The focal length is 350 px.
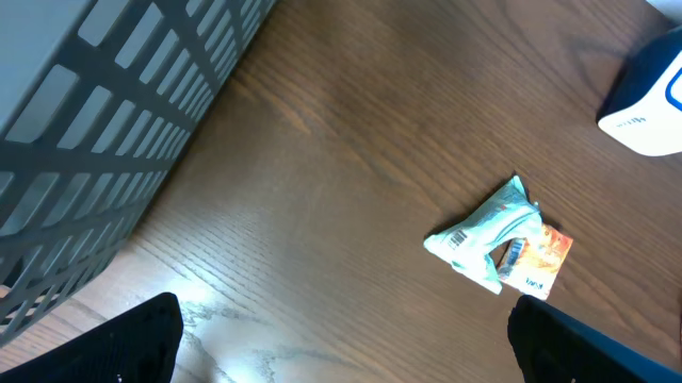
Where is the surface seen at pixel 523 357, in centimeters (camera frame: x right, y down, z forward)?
(4.7, 4.3, 9.0)

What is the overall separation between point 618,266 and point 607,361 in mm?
452

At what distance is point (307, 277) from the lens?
13.79 inches

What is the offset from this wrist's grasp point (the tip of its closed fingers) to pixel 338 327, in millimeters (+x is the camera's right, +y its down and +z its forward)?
(-4, 106, 261)

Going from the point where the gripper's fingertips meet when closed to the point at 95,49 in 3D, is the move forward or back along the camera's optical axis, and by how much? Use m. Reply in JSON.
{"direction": "forward", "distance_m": 0.017}

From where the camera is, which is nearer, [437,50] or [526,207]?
[526,207]

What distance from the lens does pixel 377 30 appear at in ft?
1.176

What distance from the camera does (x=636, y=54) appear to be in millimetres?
410

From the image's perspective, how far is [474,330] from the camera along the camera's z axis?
0.381 metres

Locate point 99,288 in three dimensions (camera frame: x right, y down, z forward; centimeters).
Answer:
(-22.7, 9.0, 31.9)

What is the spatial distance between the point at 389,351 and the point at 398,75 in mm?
293

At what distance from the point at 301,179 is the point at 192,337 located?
0.187m

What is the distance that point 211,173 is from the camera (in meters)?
0.334

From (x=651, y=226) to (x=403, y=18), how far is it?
15.30 inches

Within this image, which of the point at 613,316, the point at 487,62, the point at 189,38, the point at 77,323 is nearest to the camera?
the point at 189,38

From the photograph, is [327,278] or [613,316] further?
[613,316]

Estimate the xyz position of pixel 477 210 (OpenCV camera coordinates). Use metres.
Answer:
(0.142, 0.019, 0.365)

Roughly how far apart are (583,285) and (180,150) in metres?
0.461

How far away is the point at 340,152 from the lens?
0.354 m

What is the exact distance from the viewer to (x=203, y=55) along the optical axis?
0.688ft

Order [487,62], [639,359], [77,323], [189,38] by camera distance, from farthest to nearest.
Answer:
[487,62] > [77,323] > [189,38] > [639,359]

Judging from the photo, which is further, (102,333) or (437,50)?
(437,50)

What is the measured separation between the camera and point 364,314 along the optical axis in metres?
0.361

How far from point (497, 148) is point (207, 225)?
31.6 centimetres

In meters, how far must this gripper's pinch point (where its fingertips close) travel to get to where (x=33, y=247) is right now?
0.151

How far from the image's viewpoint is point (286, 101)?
1.131 ft

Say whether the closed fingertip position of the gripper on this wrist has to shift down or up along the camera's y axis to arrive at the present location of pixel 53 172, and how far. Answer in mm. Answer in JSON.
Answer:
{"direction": "up", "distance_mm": 41}
